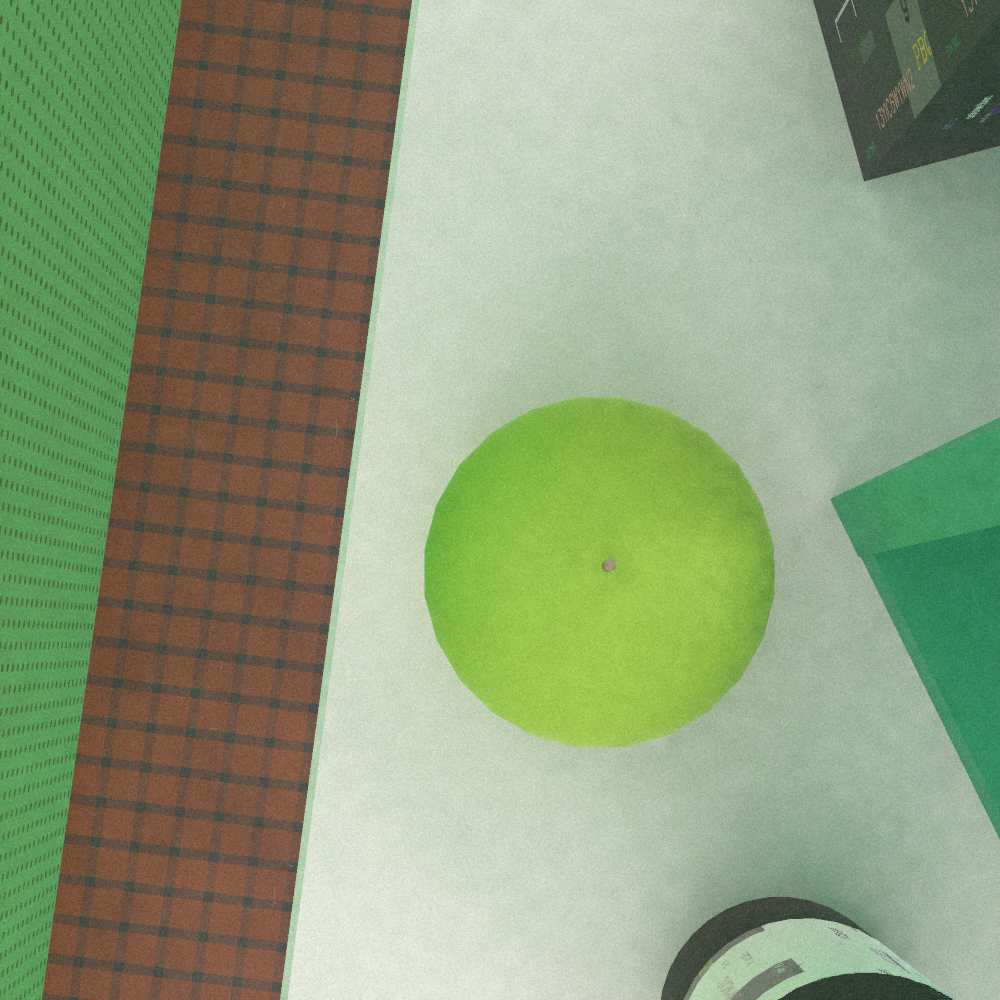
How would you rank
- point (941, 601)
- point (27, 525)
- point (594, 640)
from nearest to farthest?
point (594, 640) < point (941, 601) < point (27, 525)

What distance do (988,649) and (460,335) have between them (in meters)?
0.15

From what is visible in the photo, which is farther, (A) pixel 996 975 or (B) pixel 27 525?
(B) pixel 27 525

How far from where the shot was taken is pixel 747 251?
51.3 cm

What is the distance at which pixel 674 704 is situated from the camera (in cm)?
44.6

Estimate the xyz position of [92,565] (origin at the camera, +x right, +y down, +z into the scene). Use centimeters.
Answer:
(-25.1, 4.0, 125.4)

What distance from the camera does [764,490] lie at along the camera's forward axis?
50.9 centimetres

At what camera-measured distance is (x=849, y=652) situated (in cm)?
50.6

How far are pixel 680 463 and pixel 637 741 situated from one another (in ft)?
0.21

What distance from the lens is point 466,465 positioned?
0.46m

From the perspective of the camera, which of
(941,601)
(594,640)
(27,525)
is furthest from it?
(27,525)

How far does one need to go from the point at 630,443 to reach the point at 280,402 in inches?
34.14

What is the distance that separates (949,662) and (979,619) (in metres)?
0.01

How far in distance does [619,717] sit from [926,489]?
0.281 feet

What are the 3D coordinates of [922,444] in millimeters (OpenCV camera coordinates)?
(106, -14, 510)

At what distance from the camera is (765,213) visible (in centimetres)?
51.4

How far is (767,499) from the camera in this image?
20.04 inches

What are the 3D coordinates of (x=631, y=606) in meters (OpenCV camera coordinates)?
(0.028, 0.023, 0.433)

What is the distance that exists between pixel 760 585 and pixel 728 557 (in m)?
0.01

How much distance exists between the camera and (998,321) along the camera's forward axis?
51.2 centimetres

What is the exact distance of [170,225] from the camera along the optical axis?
130.1 cm

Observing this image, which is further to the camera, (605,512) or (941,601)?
(941,601)

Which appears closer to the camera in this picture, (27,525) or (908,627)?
(908,627)
